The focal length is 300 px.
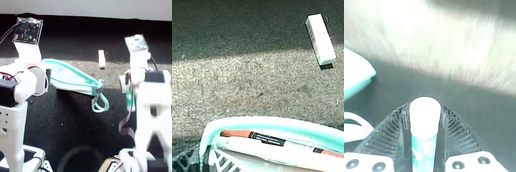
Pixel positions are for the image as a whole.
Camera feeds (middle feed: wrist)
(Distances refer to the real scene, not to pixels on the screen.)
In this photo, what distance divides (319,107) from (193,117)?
0.130m

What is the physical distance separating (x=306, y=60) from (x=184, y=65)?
0.130 metres

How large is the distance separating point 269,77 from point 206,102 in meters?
0.071

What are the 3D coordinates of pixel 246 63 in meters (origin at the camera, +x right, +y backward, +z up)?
(-0.012, -0.323, 0.024)

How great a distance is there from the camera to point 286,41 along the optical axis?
0.333 metres

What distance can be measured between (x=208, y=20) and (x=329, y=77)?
5.69 inches

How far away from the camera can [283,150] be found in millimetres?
137

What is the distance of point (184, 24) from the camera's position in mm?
332

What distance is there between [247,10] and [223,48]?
0.168 ft

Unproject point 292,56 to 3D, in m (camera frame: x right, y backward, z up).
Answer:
(0.036, -0.328, 0.031)

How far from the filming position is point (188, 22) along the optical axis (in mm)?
332

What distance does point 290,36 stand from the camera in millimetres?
335

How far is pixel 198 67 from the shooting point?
31.8cm

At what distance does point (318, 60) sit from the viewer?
0.329m

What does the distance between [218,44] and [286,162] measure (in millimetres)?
214

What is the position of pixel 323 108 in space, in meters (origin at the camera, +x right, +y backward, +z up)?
(0.068, -0.314, -0.024)

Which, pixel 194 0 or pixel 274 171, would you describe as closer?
pixel 274 171

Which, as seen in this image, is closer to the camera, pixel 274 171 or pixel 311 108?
pixel 274 171

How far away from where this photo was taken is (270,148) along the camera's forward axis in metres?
0.136

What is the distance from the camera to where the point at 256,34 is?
1.092 ft

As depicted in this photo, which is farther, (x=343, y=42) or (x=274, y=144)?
(x=343, y=42)
